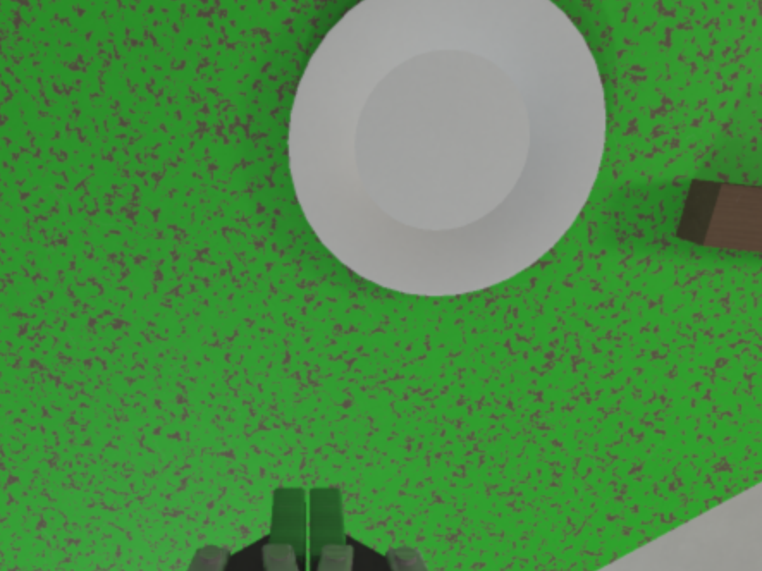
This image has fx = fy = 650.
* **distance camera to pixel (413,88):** 41.4 centimeters
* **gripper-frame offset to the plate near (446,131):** 9.0 centimeters to the right / 7.6 centimeters up / 30.0 centimeters forward
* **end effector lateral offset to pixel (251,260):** 3.8 centimeters to the left
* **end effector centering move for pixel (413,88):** 6.7 centimeters to the right / 10.2 centimeters up
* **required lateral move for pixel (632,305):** right
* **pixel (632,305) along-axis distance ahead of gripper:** 29.7 centimeters
